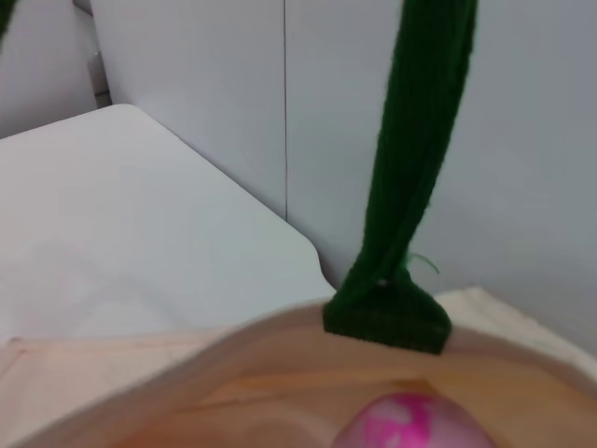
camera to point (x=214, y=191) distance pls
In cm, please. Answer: ~57 cm
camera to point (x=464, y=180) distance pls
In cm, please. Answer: ~36 cm
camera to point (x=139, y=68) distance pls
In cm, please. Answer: ~68 cm
